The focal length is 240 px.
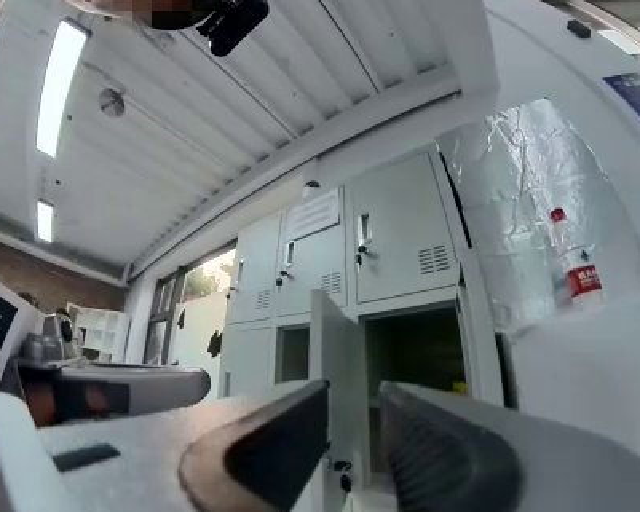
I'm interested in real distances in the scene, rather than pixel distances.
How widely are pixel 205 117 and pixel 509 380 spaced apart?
2216 millimetres

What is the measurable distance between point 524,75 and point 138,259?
5.318 meters

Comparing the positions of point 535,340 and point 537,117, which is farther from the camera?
point 537,117

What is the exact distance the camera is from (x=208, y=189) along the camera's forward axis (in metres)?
2.411

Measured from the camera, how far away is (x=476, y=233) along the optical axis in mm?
537

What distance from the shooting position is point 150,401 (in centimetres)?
13.2

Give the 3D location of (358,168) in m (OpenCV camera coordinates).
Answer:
(0.231, -0.555, 1.463)

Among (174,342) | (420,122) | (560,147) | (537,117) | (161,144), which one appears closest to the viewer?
(560,147)

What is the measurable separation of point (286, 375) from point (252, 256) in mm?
492

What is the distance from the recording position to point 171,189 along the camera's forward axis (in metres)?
2.365

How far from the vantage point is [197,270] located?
10.502 ft

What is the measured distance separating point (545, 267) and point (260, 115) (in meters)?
1.920

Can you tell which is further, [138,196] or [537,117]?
[138,196]

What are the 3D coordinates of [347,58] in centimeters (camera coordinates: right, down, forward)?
(13.3, -125.0, 128.7)

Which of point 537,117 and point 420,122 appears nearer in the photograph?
point 537,117

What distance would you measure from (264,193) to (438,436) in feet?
7.095

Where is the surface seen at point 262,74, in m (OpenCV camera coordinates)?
(-0.406, -1.190, 1.392)

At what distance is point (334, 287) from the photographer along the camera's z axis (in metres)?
0.664

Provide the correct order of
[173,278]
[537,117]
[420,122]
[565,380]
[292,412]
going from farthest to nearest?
[173,278] > [420,122] > [537,117] > [565,380] > [292,412]

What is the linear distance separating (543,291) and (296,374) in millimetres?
733

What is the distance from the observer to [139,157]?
6.372 feet

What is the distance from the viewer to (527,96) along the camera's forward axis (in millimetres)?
912

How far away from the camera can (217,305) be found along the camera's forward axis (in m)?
2.495
